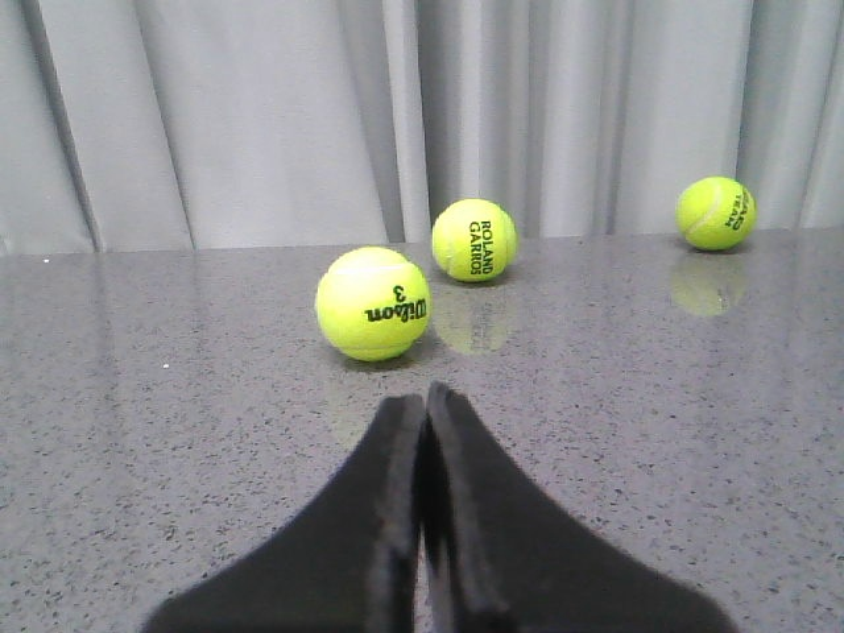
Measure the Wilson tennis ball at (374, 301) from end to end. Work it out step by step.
True size ≈ 6.6 cm
Opposite edges: (332, 344), (412, 263)
Size in the image = √((412 − 332)² + (344 − 263)²) = 114 px
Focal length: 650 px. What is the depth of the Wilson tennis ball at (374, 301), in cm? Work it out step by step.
Distance from the camera = focal length × true size / size in the image = 650 × 6.6 / 114 = 37.6 cm
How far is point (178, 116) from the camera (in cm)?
61.6
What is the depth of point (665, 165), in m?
0.640
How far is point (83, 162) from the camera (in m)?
0.618
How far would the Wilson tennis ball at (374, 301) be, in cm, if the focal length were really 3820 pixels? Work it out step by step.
Distance from the camera = focal length × true size / size in the image = 3820 × 6.6 / 114 = 221.2 cm
